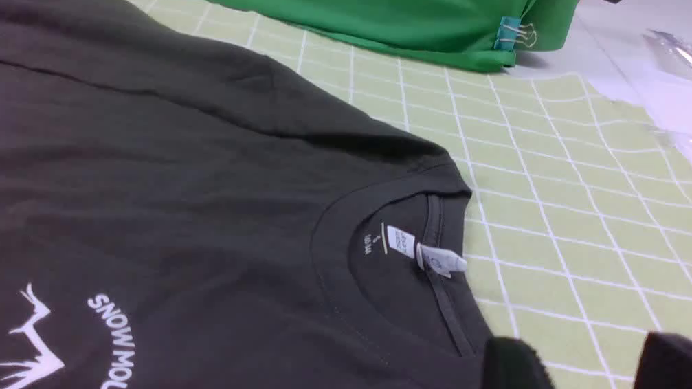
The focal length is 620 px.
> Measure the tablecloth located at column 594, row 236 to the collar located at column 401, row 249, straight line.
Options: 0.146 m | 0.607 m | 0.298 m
0.146 m
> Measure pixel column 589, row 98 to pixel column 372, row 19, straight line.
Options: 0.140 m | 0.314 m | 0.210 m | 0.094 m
0.210 m
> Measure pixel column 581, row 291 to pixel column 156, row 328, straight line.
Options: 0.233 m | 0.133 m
0.233 m
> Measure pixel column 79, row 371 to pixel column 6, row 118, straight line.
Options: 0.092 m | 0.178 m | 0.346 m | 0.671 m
0.178 m
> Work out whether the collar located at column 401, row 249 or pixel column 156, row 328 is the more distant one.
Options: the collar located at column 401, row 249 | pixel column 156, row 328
the collar located at column 401, row 249
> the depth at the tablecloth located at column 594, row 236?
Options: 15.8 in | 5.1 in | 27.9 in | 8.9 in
15.8 in
